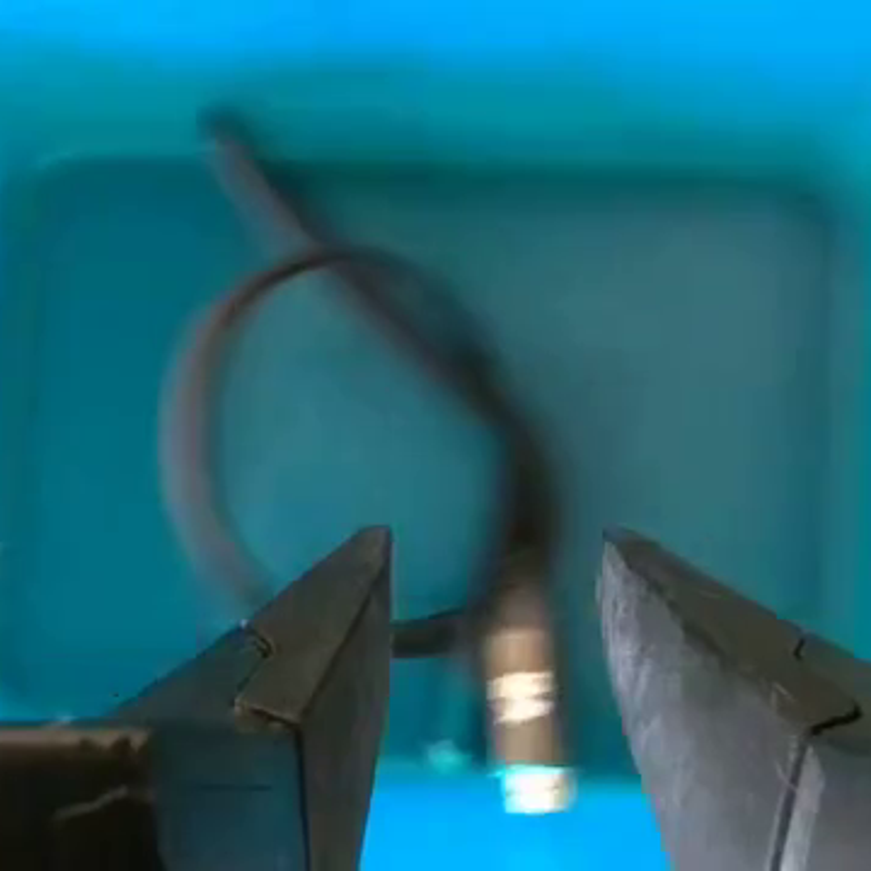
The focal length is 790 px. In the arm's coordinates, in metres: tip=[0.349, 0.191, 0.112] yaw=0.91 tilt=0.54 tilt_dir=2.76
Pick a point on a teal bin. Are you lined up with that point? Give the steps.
Teal bin: at (705, 189)
Where the gripper would land: (537, 579)
Gap right in the image: about 0.048 m
Gap up in the image: about 0.103 m
Image right, in the arm's axes = (cos(yaw), sin(yaw)) = (cos(0.91), sin(0.91)) = (0.614, 0.790)
Image up, in the arm's axes = (-sin(yaw), cos(yaw)) = (-0.790, 0.614)
Move = gap right * image right + gap up * image up = 0.048 * (0.614, 0.790) + 0.103 * (-0.790, 0.614) = (-0.052, 0.101) m
New position = tip + move = (0.349, 0.191) + (-0.052, 0.101) = (0.297, 0.292) m
Distance to move = sqrt((-0.052)^2 + 0.101^2) = 0.114 m
Lined up (within 0.02 m)? 0.114 >= 0.02, so no
